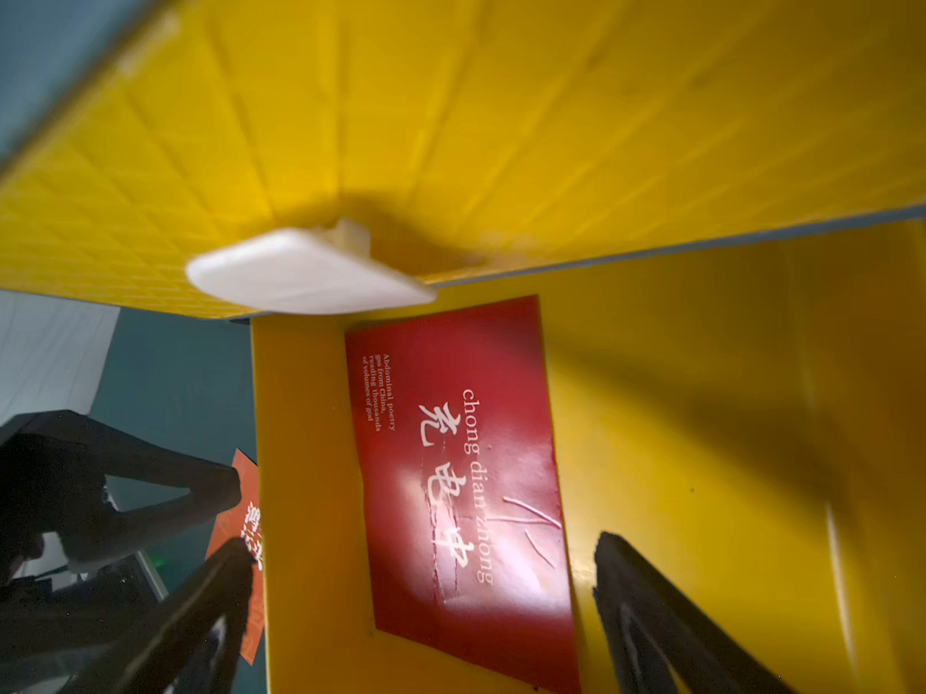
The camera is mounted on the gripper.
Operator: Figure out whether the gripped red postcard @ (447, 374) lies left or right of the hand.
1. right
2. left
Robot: 1
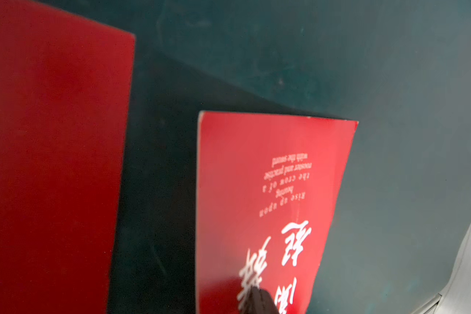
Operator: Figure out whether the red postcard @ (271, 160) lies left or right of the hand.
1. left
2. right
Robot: 2
